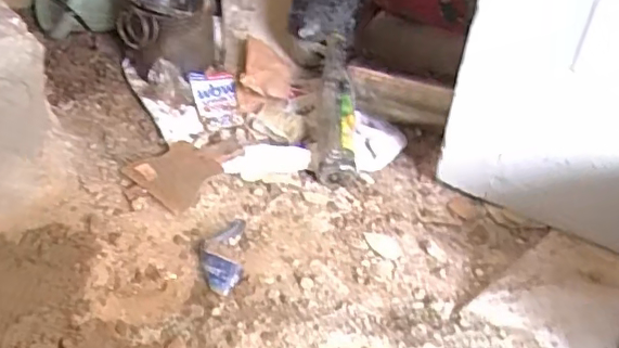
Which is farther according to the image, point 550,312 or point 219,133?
point 219,133

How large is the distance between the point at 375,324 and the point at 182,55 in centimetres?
63.6

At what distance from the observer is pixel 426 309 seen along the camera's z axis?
29.22 inches

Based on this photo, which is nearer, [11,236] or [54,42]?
[11,236]

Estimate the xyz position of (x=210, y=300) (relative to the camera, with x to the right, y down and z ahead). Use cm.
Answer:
(-12.1, 15.6, 75.5)

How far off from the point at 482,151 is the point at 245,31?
0.54 metres

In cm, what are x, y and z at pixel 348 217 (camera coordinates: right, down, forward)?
(5.5, 6.1, 86.6)

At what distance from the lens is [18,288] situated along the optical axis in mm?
752

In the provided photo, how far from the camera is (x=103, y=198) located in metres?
0.87

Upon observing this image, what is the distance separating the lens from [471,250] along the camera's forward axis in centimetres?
82.1

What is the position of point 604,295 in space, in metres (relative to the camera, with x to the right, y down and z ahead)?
(0.365, 0.150, 0.763)

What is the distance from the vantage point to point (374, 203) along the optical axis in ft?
2.89

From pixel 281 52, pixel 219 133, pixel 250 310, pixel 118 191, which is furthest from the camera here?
pixel 281 52

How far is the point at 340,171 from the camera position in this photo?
887mm

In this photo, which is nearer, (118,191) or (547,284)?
(547,284)

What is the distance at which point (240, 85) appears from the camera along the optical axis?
3.476 feet

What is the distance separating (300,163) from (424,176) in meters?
0.18

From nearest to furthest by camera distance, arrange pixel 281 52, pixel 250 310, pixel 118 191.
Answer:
pixel 250 310 < pixel 118 191 < pixel 281 52

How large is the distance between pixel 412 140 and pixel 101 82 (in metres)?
0.57

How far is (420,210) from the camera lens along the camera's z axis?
885 millimetres

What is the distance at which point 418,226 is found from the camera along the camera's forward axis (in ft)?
2.82

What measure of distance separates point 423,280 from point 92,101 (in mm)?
646

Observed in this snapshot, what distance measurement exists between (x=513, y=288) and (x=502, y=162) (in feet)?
0.56
